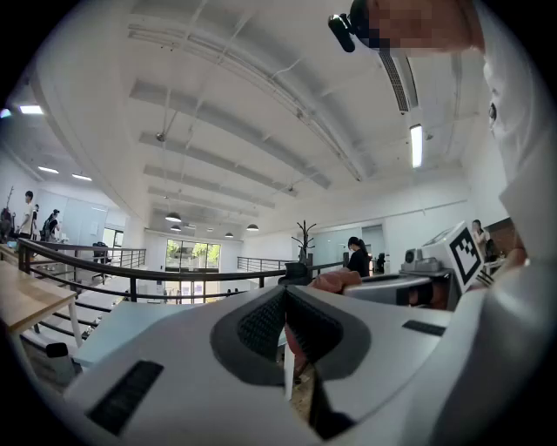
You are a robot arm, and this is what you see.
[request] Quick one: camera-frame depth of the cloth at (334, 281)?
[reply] 0.14 metres
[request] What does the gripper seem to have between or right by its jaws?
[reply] Some reddish-brown, cloth-like material
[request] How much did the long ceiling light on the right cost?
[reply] I can't tell the light's price from a photo.
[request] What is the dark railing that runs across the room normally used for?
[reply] Keeping people from falling off the edge
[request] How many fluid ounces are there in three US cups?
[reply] 24 fluid ounces
